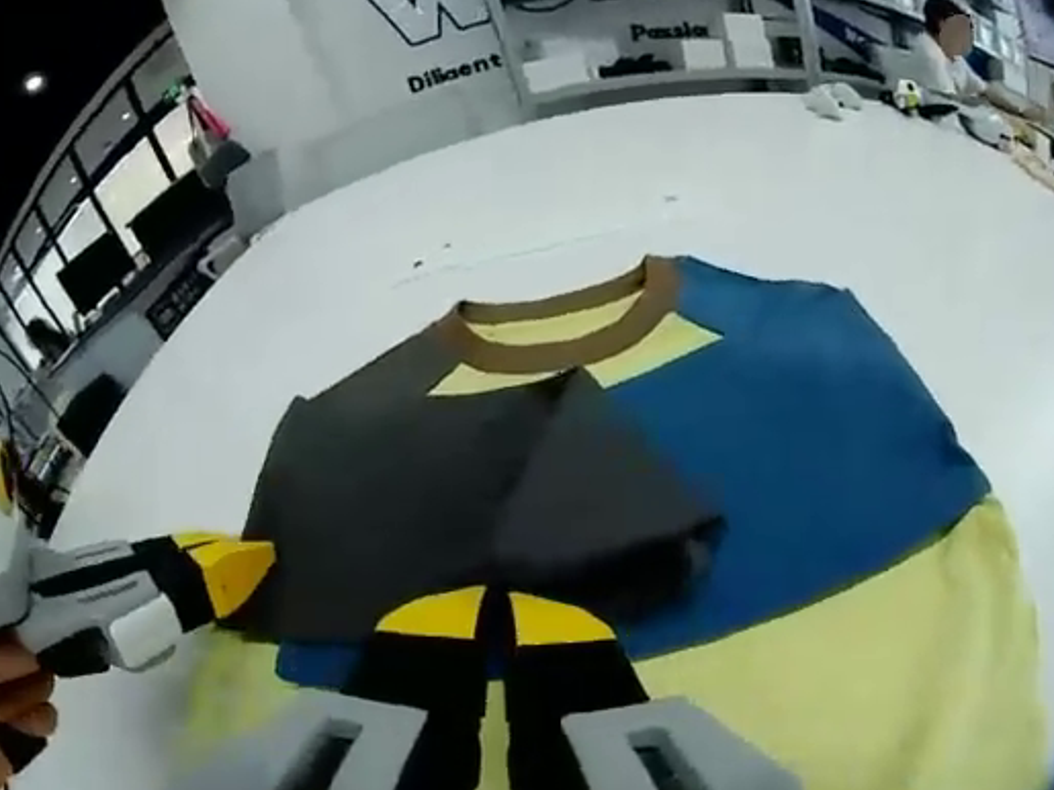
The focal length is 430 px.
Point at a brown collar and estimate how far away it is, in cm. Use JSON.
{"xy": [655, 281], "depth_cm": 22.2}
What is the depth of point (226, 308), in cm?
51.3
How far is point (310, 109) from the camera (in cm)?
186.4
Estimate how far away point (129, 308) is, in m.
1.439
